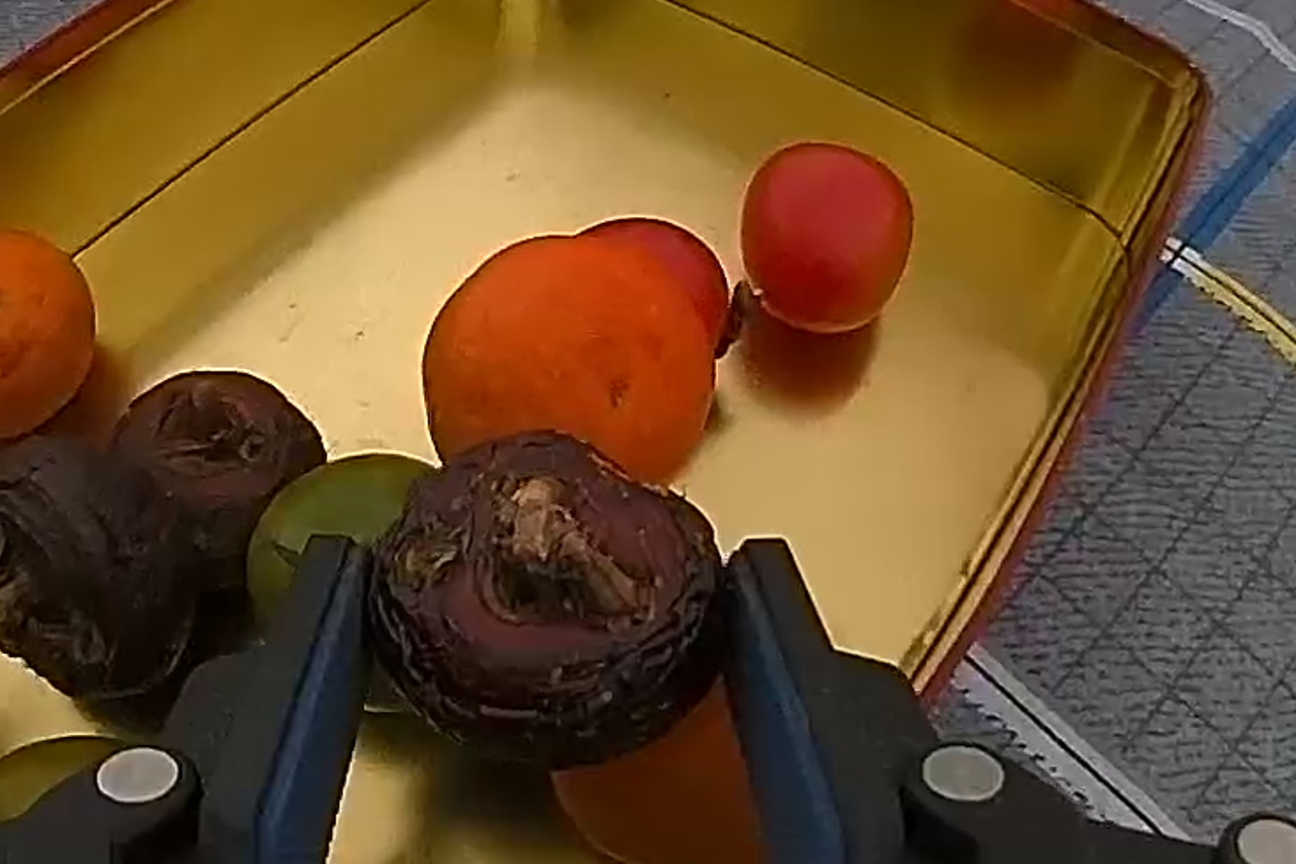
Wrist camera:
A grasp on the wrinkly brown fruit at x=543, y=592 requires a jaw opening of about 3.7 centimeters.
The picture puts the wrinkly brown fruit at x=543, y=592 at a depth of 10.4 centimeters.
